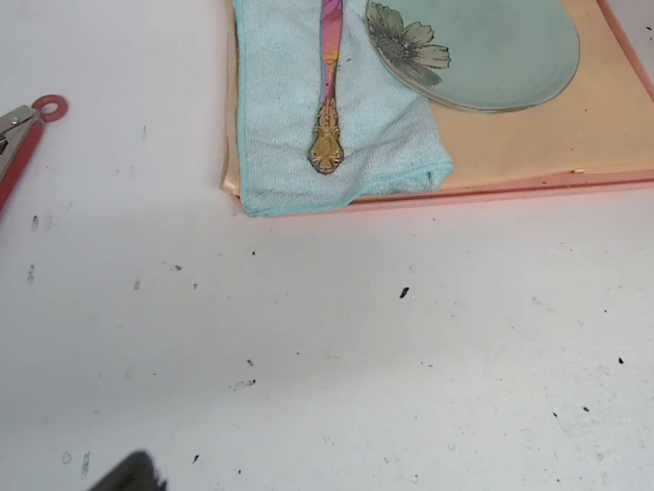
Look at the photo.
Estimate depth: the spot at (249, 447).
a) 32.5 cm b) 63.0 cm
a
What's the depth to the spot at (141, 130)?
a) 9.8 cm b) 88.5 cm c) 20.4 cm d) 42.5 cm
d
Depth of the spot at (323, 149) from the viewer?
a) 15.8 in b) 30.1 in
a
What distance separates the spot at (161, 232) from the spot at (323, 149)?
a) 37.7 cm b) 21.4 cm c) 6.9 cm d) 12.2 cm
d
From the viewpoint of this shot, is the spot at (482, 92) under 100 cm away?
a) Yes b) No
a
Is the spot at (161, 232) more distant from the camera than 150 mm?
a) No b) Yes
b
